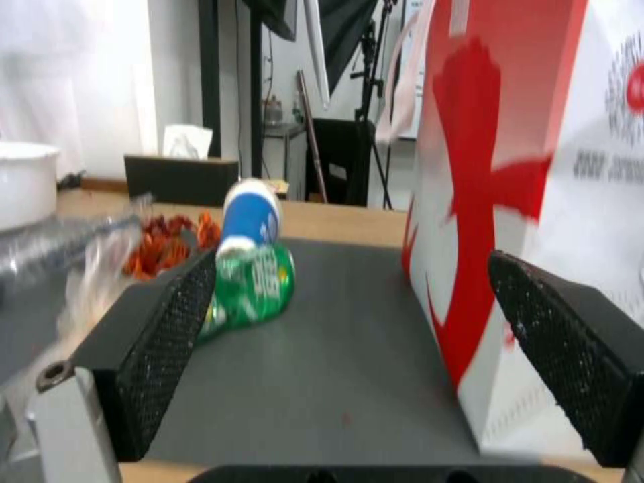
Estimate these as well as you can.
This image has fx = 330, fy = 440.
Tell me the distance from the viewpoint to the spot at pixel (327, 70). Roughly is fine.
The depth of the spot at pixel (327, 70) is 1.2 m.
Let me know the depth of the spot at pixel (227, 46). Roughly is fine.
The distance between the lens and the spot at pixel (227, 46) is 1.1 m.
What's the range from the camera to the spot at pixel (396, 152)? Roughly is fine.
By my estimate, the spot at pixel (396, 152) is 2.6 m from the camera.
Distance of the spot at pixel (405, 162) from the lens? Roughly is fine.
The depth of the spot at pixel (405, 162) is 2.6 m.
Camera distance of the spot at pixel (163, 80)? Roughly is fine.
The spot at pixel (163, 80) has a depth from the camera of 0.8 m.
